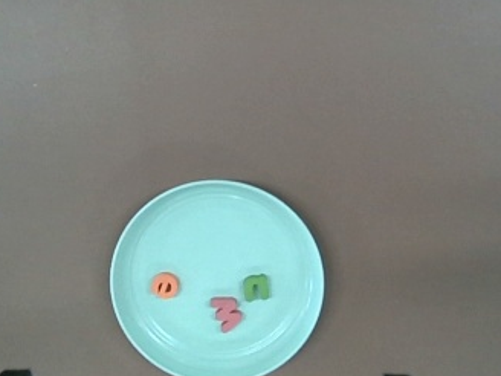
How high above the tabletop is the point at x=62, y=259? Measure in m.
0.00 m
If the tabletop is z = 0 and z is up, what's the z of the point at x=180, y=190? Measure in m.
0.02 m
